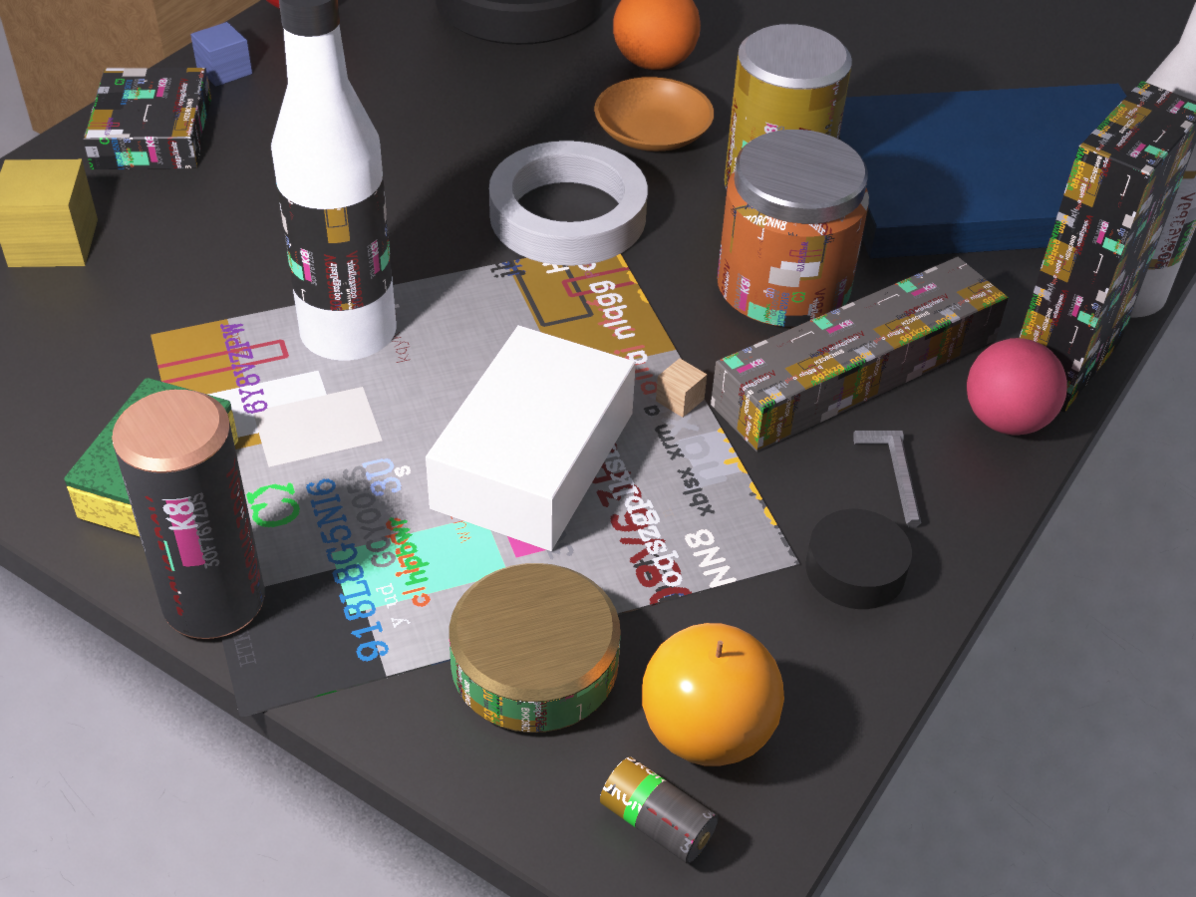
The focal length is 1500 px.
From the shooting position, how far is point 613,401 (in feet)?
2.77

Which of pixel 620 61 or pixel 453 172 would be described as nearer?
pixel 453 172

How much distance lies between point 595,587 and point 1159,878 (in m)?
0.94

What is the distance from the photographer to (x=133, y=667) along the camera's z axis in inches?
62.11

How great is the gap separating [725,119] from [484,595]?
50.4 centimetres

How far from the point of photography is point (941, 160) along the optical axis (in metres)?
1.04

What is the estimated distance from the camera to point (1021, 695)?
1586 millimetres

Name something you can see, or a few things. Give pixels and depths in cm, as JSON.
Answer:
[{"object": "box", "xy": [149, 119], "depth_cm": 104.8}, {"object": "hex key", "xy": [899, 468], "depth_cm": 86.4}]

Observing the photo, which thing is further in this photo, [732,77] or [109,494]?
[732,77]

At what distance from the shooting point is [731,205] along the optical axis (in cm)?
91.9

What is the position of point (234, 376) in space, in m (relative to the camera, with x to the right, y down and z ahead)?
(-0.219, -0.044, 0.909)

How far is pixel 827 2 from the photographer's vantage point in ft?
4.05

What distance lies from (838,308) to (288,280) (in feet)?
1.16

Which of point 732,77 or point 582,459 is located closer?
point 582,459

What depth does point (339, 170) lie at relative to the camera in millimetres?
823

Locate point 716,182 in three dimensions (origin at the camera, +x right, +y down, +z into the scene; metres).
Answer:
(0.083, -0.187, 1.061)

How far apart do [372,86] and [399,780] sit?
600 millimetres

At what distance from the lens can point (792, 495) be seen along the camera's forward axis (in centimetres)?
85.7
